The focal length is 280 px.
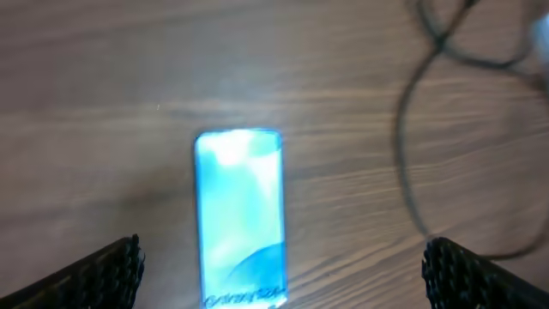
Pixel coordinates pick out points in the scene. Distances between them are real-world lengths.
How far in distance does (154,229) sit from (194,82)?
0.425ft

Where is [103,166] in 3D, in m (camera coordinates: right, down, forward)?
(-0.139, 0.009, 0.224)

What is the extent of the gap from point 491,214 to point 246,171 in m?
0.298

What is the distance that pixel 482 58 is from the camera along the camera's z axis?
0.324 meters

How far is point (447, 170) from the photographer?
311 millimetres

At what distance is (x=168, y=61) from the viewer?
23.7 centimetres

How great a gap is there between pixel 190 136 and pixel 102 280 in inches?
7.05

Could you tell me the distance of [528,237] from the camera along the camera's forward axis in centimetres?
34.2

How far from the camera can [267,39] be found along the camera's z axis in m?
0.259

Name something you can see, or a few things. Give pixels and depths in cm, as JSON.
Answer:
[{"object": "phone", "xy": [241, 215], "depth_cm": 24.3}]

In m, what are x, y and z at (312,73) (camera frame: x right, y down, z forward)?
(0.036, -0.079, 0.270)

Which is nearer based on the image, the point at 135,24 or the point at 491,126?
the point at 135,24

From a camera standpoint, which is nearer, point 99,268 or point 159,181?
point 99,268

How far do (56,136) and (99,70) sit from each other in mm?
62

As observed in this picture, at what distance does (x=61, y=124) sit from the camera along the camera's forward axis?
216 mm

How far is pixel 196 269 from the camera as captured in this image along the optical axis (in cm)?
24.2

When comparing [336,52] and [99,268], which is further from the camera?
[336,52]

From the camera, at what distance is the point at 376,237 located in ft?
0.941
